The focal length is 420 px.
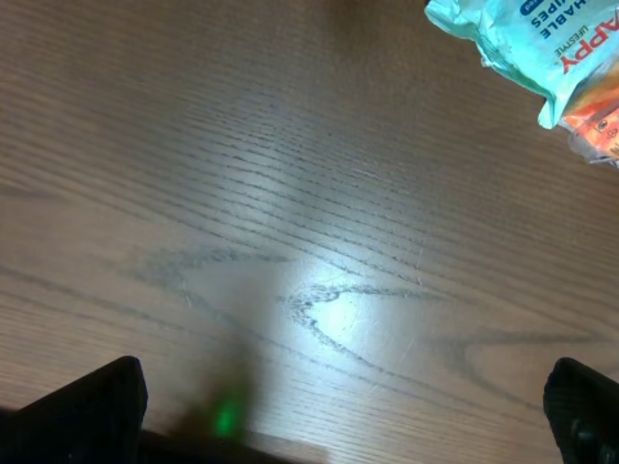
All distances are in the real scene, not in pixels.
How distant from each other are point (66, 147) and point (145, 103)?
2.21 inches

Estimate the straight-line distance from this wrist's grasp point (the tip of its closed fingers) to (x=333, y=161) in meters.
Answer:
0.159

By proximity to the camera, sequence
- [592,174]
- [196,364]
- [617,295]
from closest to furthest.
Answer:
1. [592,174]
2. [617,295]
3. [196,364]

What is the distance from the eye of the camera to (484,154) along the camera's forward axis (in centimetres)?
22.4

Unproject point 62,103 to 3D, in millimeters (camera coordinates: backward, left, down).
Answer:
(-238, 134, -70)

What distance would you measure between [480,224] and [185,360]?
0.227 metres

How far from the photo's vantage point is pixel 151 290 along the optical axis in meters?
0.288

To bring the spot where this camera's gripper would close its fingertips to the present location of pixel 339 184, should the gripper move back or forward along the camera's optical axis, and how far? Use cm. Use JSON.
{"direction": "forward", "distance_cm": 14.7}

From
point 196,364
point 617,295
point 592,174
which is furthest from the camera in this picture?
point 196,364

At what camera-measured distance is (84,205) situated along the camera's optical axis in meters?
0.264

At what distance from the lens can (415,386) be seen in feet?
0.994

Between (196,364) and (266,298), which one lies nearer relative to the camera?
(266,298)

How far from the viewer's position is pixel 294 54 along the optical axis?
0.214 m

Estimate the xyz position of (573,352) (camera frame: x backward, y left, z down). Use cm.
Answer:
(-27.6, -18.4, 8.4)

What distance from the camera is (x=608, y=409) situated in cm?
6.9

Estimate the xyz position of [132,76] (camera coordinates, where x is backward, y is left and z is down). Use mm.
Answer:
(-228, 93, -82)

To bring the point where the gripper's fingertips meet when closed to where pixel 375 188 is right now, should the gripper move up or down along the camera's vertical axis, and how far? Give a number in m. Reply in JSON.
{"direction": "up", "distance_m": 0.059}

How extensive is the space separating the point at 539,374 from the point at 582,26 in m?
0.234

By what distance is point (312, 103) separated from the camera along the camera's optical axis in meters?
0.223

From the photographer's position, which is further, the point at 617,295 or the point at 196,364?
the point at 196,364

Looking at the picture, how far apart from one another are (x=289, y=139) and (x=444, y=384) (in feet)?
0.682

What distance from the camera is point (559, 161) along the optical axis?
0.221 metres

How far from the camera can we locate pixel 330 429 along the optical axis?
0.332 meters

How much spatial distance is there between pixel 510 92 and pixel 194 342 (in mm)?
258

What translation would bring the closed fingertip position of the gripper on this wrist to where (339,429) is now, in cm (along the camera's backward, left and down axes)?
(-23.6, -1.7, 12.4)

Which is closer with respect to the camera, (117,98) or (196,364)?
(117,98)

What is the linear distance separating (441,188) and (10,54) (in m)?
0.241
